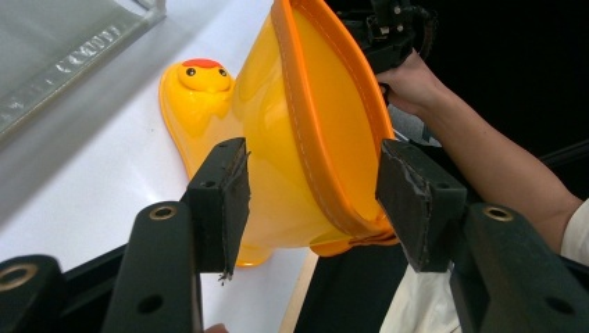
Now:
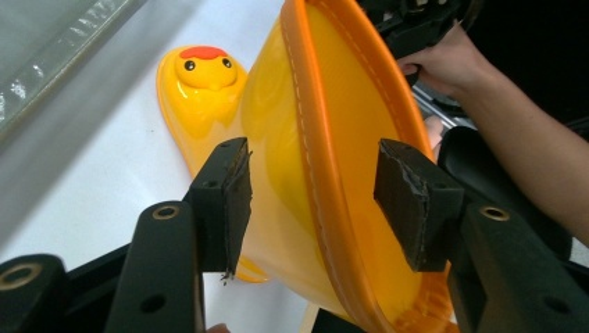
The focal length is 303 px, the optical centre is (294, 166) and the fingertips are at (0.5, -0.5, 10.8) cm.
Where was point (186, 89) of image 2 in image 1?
[186, 92]
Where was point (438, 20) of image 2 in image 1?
[398, 45]
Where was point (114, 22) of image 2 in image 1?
[125, 40]
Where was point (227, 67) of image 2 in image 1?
[222, 75]
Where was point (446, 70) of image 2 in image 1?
[409, 89]
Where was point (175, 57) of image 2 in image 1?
[178, 66]
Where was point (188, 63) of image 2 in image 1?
[189, 69]
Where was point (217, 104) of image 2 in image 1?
[214, 106]
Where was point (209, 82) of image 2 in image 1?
[207, 86]
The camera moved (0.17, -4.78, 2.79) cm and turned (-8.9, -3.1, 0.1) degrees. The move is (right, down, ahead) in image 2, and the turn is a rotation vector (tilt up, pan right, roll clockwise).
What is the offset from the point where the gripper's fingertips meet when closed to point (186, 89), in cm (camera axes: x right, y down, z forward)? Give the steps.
Same point in image 1: (186, 92)
Lens distortion: small
Without the rotation = (186, 92) rotated by (8.9, 3.1, -0.1) degrees = (199, 42)
Parallax in y = 42 − 89 = -47 px
Pixels from centre = 42 − 166 = -124 px
Depth = (focal length × move down − pixels from centre × move ahead) / parallax = (303 × (-4.78) − (-124) × 2.79) / (-47) = (-1448.34 − (-345.96)) / (-47) = -1102.38 / (-47) = 23.5 cm
Right of the camera = (x − centre x) × depth / focal length = (186 − 294) × 23.5 / 303 = -8.4 cm
Down from the camera = (y − centre y) × depth / focal length = (89 − 166) × 23.5 / 303 = -6.0 cm
Offset = (right, down, depth) − fingertips = (-8.4, -6.0, 23.5) − (0.5, -0.5, 10.8) = (-8.9, -5.5, 12.7) cm
Would closing now pinch that exact spot? no
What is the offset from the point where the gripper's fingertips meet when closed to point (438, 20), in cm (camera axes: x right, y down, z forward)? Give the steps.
Same point in image 1: (398, 45)
Lens distortion: small
Without the rotation = (398, 45) rotated by (8.9, 3.1, -0.1) degrees = (426, -17)
Parallax in y = -17 − 20 = -37 px
Pixels from centre = -17 − 166 = -183 px
Depth = (focal length × move down − pixels from centre × move ahead) / parallax = (303 × (-4.78) − (-183) × 2.79) / (-37) = (-1448.34 − (-510.57)) / (-37) = -937.77 / (-37) = 25.3 cm
Right of the camera ≈ 12.2 cm
Down from the camera ≈ -12.5 cm
Offset = (right, down, depth) − fingertips = (12.2, -12.5, 25.3) − (0.5, -0.5, 10.8) = (11.7, -12.0, 14.5) cm
Would closing now pinch that exact spot? no
